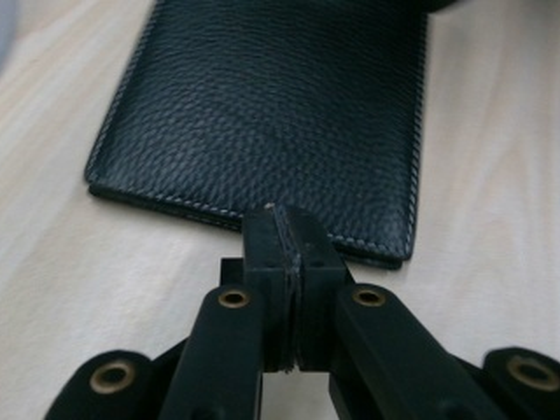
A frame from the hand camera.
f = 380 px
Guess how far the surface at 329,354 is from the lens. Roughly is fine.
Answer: 3 inches or so.
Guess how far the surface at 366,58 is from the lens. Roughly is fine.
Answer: 5 inches or so.
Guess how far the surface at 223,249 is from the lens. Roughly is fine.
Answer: 5 inches or so.
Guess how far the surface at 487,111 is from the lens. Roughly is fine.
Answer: 6 inches or so.
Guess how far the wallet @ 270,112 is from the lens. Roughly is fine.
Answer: 5 inches or so.
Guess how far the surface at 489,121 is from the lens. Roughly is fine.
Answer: 6 inches or so.
